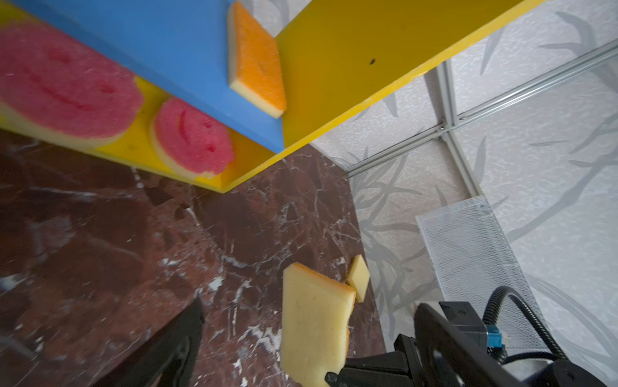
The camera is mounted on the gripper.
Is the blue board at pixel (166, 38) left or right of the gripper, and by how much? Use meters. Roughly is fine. Should be 0.12 m left.
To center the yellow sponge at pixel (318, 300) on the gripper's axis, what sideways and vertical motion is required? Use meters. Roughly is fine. Move 0.01 m right and 0.08 m down.
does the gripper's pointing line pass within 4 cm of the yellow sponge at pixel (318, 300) no
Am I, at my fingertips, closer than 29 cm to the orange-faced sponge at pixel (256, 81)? yes
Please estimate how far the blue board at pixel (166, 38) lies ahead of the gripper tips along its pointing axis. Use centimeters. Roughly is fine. Close to 16 cm.
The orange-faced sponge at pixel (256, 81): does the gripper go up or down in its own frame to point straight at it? Move the gripper up.
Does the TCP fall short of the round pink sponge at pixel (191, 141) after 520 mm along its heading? no
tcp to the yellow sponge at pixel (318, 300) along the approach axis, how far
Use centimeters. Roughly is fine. About 7 cm, forward only.
